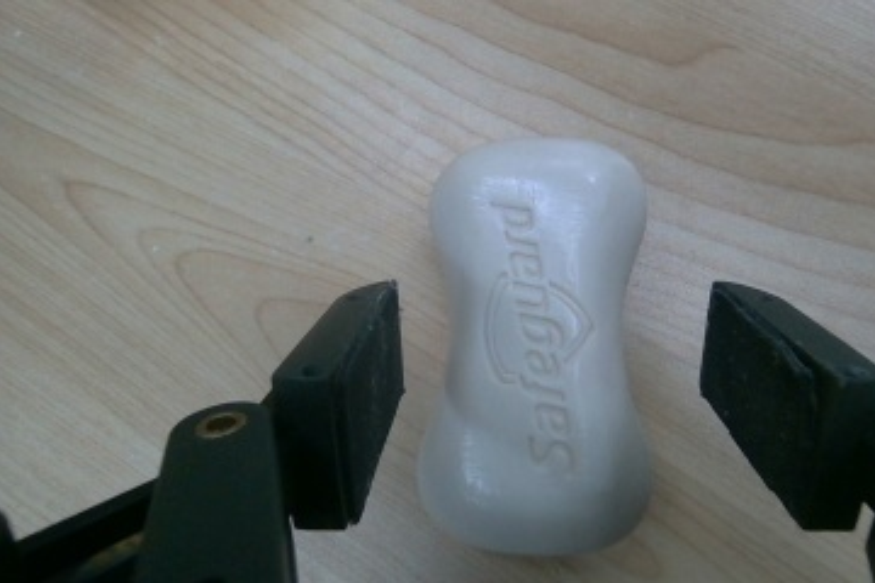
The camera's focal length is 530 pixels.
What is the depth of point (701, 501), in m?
0.129
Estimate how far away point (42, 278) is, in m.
0.155
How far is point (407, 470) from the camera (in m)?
0.136
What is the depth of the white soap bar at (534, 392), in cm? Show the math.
True size: about 8.9 cm
Edge pixels: (534, 139), (534, 552)
Size in the image = 552 - 139 = 413 px
Distance = focal length * true size / size in the image = 530 * 8.9 / 413 = 11.4 cm
